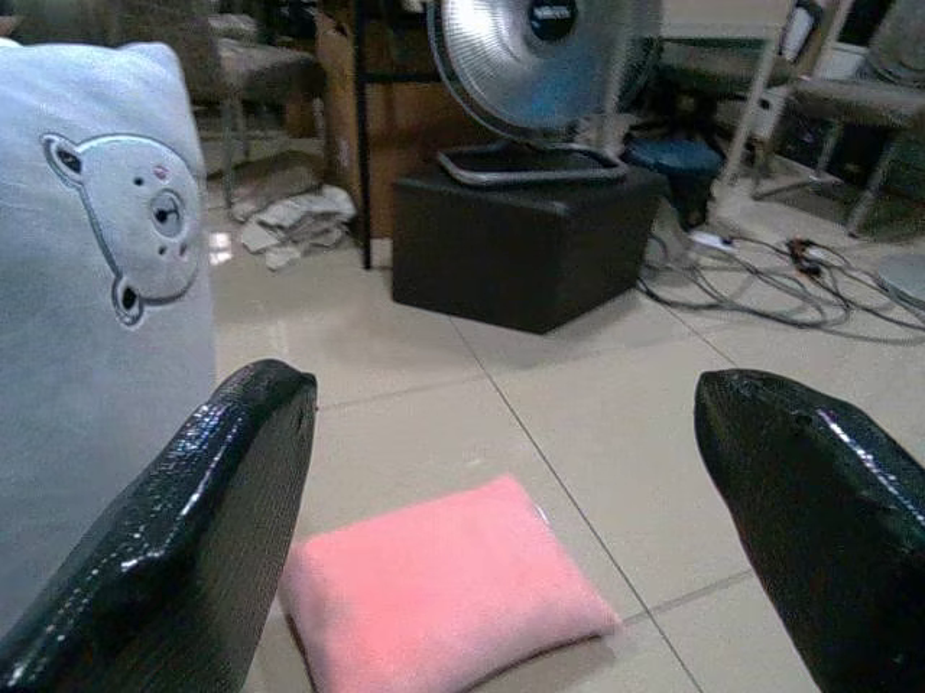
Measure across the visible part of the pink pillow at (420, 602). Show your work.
Physical span ≈ 33.1 cm
Endpoints: (297, 642), (570, 556)
Span in pixels = √((570 - 297)² + (642 - 556)²) = 286 px
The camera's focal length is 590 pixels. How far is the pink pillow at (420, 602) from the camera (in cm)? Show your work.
Depth = focal length × physical span / span in pixels = 590 × 33.1 / 286 = 68.3 cm
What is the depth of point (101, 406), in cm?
25.6
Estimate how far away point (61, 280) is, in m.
0.234
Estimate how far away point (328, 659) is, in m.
0.606
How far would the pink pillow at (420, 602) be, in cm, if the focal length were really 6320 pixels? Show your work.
Depth = focal length × physical span / span in pixels = 6320 × 33.1 / 286 = 731.4 cm
